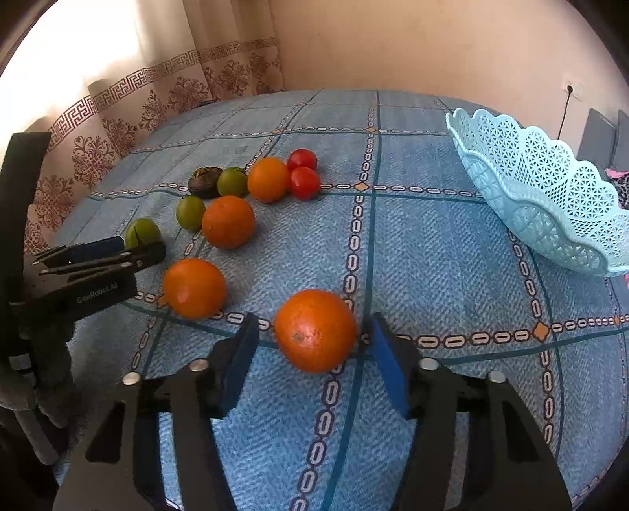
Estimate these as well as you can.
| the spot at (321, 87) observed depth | 95 centimeters |
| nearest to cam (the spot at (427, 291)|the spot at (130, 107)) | the spot at (427, 291) |
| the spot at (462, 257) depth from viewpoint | 14 centimeters |
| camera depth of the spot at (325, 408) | 10 centimeters |
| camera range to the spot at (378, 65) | 80 centimeters |
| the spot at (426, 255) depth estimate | 15 centimeters |
